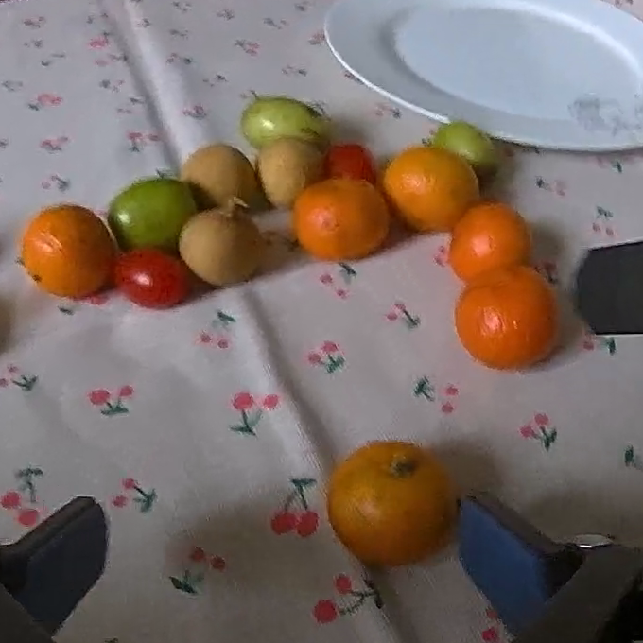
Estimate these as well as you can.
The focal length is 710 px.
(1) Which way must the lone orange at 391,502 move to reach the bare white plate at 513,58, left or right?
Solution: Right
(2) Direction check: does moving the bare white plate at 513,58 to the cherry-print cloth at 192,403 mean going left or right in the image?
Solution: Left
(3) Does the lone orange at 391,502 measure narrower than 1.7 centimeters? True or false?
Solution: False
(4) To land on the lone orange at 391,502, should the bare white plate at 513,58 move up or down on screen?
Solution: Down
